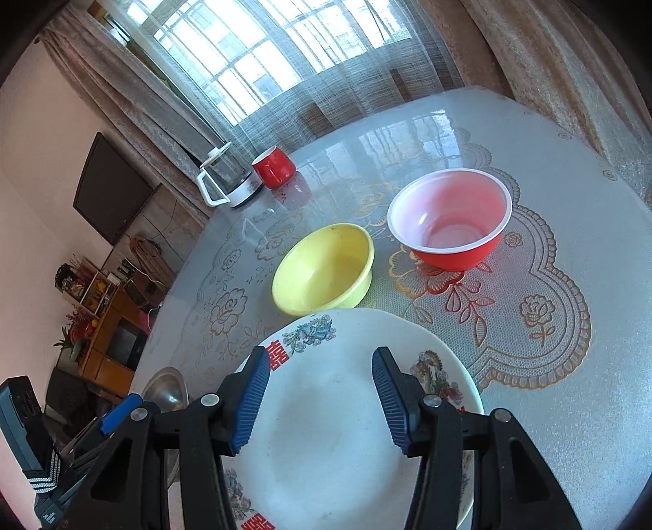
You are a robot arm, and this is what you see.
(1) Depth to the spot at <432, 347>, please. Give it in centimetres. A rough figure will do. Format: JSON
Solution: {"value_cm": 14}
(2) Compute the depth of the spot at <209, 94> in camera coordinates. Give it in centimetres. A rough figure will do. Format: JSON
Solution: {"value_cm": 85}
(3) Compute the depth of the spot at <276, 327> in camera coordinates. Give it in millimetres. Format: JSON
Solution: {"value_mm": 293}
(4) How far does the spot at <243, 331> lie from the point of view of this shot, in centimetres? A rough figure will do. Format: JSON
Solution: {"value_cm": 32}
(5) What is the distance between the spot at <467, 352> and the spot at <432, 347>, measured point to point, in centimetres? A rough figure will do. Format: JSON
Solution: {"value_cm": 5}
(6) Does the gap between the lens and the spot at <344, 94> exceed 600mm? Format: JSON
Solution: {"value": true}
